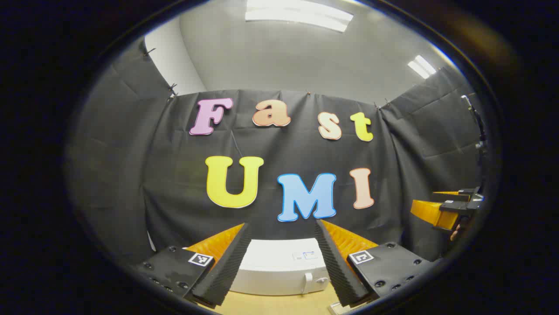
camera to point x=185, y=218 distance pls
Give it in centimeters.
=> 60.9 centimeters
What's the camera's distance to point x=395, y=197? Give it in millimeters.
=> 745 millimeters
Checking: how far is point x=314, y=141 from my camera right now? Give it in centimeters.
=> 91.1 centimeters
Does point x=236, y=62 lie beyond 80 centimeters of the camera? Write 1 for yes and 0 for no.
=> 1
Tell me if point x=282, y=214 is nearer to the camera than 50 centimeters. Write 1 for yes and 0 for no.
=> 0
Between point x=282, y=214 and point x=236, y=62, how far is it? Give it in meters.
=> 2.404 meters
